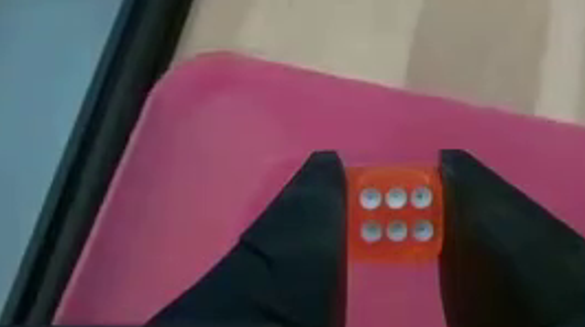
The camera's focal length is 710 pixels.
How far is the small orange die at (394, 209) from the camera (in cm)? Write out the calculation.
True size ≈ 1.3 cm
Endpoints: (394, 167), (394, 262)
Apparent size = 262 - 167 = 95 px
Distance from the camera = focal length · true size / apparent size = 710 · 1.3 / 95 = 9.7 cm
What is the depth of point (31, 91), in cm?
145.7
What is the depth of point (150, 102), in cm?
22.9
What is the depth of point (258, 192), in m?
0.262
